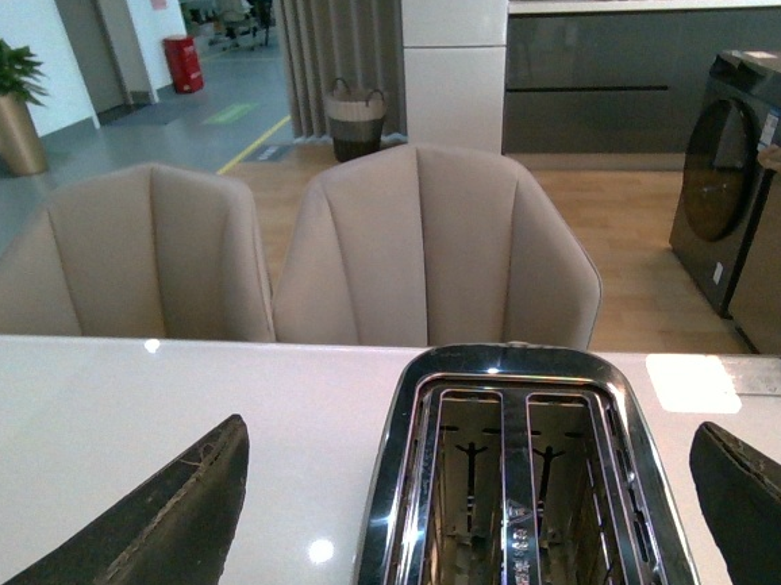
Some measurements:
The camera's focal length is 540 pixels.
[INFO] tool-frame move to the silver toaster near <518, 500>: 39 millimetres to the right / 143 millimetres down / 110 millimetres forward
